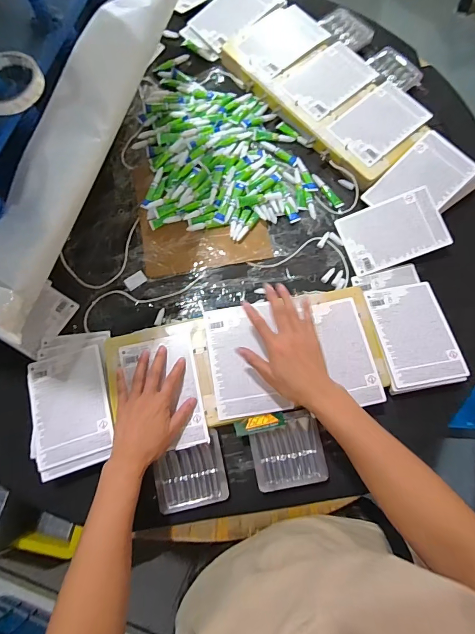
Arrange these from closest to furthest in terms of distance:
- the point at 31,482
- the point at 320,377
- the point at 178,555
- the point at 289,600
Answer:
the point at 289,600, the point at 320,377, the point at 31,482, the point at 178,555

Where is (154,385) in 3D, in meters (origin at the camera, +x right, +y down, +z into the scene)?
(-0.121, 0.101, 0.530)

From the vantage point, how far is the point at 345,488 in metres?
0.539

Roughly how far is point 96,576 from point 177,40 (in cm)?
97.0

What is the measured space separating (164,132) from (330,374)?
1.793ft

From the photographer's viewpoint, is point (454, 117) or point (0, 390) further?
point (454, 117)

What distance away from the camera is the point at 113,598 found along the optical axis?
375 millimetres

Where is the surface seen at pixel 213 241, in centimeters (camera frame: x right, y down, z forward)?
(-4.3, -13.5, 65.4)

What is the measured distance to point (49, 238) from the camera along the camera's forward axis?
0.518m

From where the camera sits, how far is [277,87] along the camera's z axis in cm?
71.2

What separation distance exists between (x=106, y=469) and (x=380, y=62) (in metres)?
0.927

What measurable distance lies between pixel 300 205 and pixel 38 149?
0.429m

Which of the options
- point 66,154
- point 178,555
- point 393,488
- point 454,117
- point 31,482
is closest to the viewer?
point 393,488

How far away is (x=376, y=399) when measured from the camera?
54.1 cm

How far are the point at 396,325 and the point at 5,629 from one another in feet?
2.646

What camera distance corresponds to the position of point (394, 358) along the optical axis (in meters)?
0.571

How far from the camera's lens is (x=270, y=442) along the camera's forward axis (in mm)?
551

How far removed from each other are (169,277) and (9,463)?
0.396 meters

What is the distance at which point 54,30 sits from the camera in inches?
20.05

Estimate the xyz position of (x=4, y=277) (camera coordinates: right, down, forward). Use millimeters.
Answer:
(-310, -53, 483)

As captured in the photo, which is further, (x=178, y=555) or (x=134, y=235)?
(x=178, y=555)

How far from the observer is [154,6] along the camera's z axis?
0.605m
